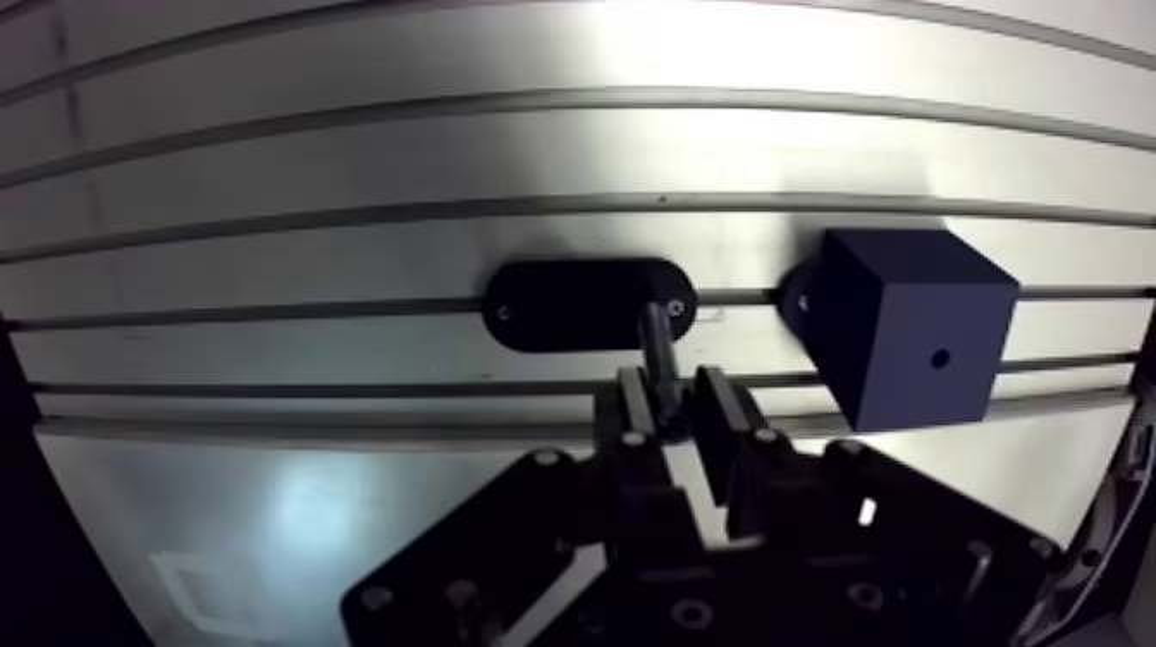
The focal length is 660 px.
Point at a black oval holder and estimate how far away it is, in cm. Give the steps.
Location: (563, 307)
Edge pixels: (482, 307), (697, 303)
Apparent size = √((697 − 482)² + (307 − 303)²) = 215 px
Actual size ≈ 10.4 cm
Depth = focal length × actual size / apparent size = 660 × 10.4 / 215 = 31.9 cm
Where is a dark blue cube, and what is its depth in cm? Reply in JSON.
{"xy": [909, 295], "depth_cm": 24.4}
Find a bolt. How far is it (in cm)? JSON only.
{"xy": [375, 596], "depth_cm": 9.2}
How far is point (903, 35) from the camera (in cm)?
25.7
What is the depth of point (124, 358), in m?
0.351
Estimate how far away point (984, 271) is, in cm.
25.3
